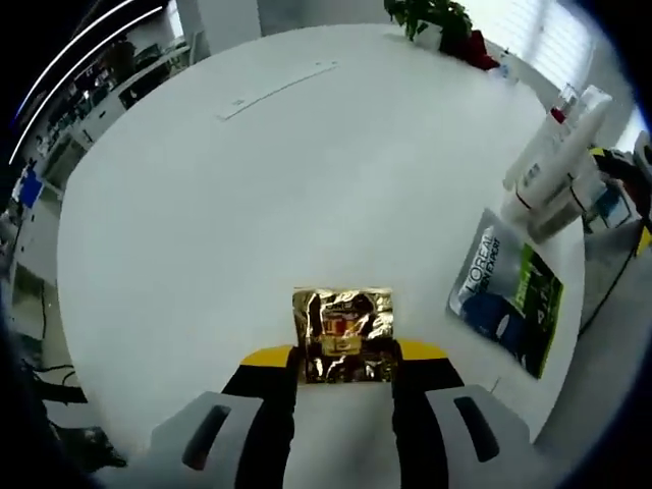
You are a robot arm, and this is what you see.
> Seen from the camera, which is farther off, the white round table at column 307, row 173 or point column 447, row 257? Reply in plain English.
The white round table at column 307, row 173 sits farther back.
> Seen from the camera, which is farther off, the crinkled gold foil sachet at column 342, row 329 or the long flat white strip at column 277, row 90? Reply in plain English.
The long flat white strip sits farther back.
> Seen from the camera, which is farther off, point column 423, row 153 or point column 315, row 378? Reply in plain English.
Point column 423, row 153 sits farther back.
> Seen from the camera, which is farther off, point column 415, row 102 or point column 443, row 258? Reply in plain English.
Point column 415, row 102 sits farther back.
> Seen from the camera, which is farther off, point column 375, row 355 or point column 225, row 280? Reply in plain English.
Point column 225, row 280 sits farther back.
> Now find how far the long flat white strip at column 277, row 90 is from the crinkled gold foil sachet at column 342, row 329. Reply in plain English.
Around 35.3 cm, point to point.
